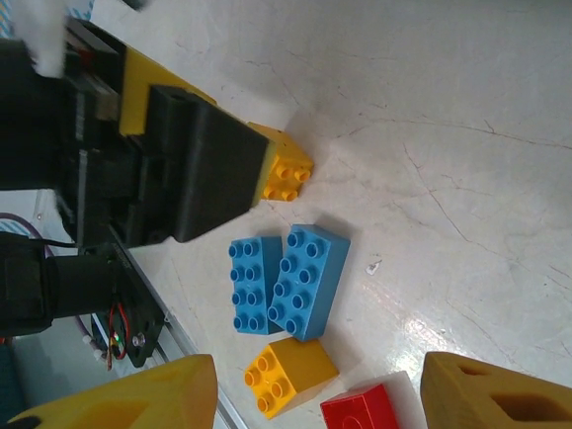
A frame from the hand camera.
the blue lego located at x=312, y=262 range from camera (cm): 22.4
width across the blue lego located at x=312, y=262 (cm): 3.6
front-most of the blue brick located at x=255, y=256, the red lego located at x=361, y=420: red lego
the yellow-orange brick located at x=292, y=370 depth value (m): 0.216
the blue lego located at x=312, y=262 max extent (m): 0.066
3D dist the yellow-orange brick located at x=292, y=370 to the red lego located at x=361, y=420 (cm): 4.4
